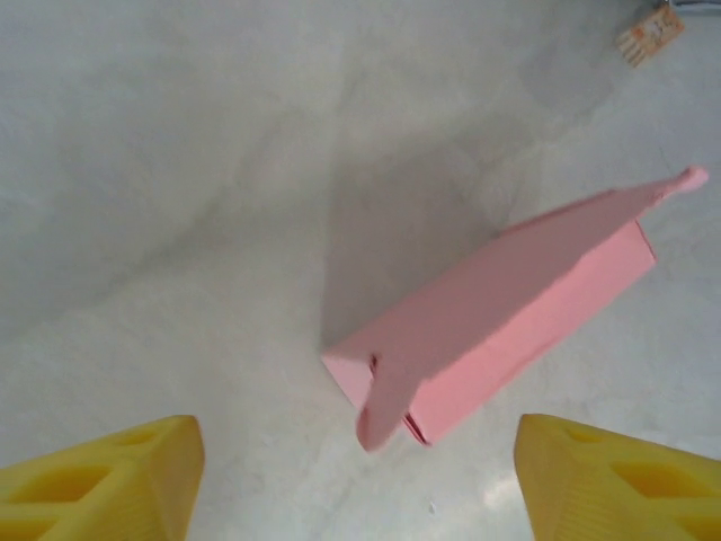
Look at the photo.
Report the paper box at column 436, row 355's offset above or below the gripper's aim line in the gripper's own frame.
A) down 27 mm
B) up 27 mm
A)

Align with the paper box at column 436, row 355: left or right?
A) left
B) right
B)

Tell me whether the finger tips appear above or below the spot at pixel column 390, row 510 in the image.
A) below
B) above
B)

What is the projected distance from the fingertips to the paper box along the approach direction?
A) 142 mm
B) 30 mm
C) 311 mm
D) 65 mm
D)

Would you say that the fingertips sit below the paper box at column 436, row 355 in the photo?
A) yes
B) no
A)

